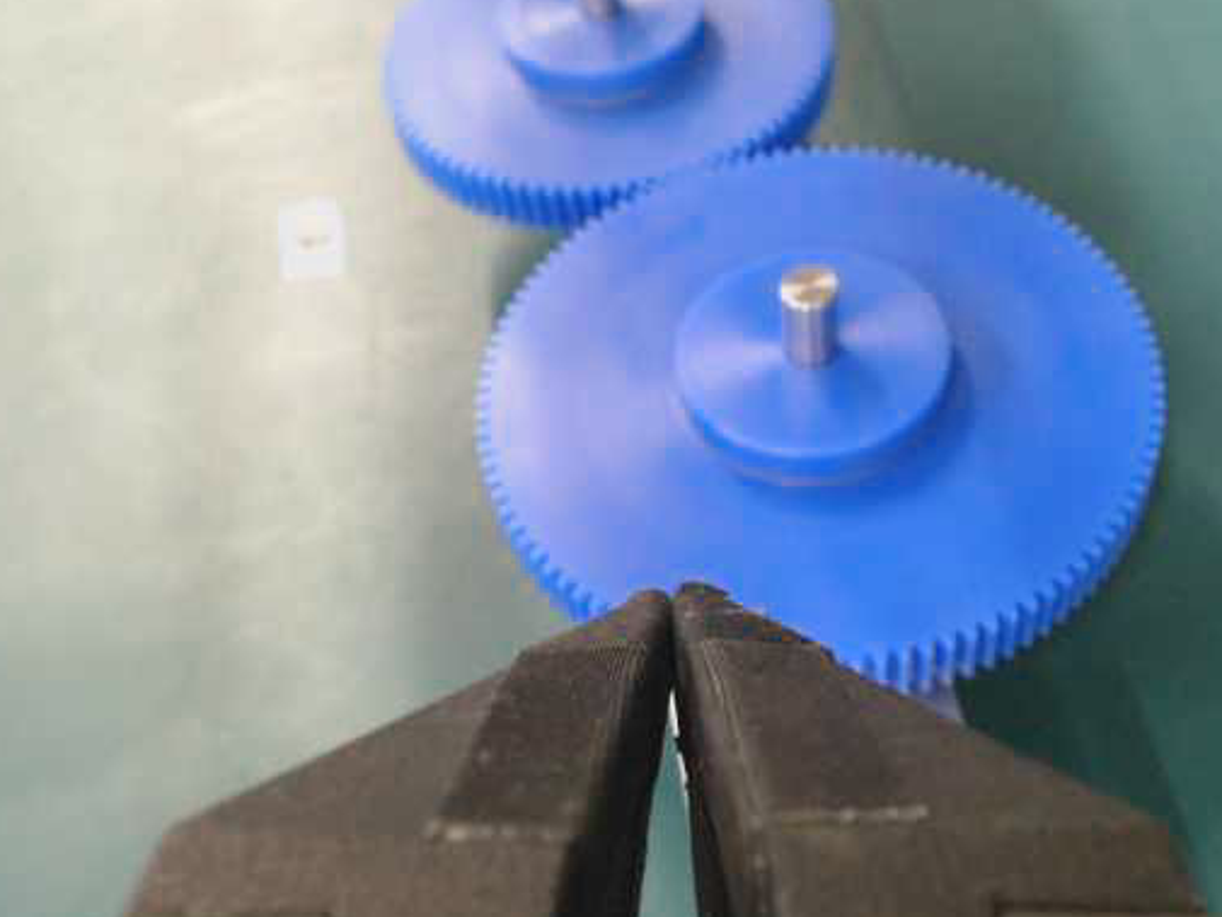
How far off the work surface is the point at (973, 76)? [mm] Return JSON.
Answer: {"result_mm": 0}
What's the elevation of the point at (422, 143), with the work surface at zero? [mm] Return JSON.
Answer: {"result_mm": 53}
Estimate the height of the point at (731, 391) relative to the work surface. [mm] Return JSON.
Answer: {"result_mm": 62}
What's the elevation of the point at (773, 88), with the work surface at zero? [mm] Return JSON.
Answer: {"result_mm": 50}
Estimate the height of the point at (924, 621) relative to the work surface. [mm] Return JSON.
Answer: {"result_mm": 49}
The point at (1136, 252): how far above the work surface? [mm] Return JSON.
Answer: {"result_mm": 0}
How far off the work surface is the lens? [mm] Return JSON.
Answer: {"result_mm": 318}
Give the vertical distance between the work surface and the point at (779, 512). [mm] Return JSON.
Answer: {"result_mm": 50}
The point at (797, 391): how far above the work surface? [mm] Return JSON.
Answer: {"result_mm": 62}
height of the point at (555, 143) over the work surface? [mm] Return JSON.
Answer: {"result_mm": 53}
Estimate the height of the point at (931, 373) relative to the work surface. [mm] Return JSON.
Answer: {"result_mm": 62}
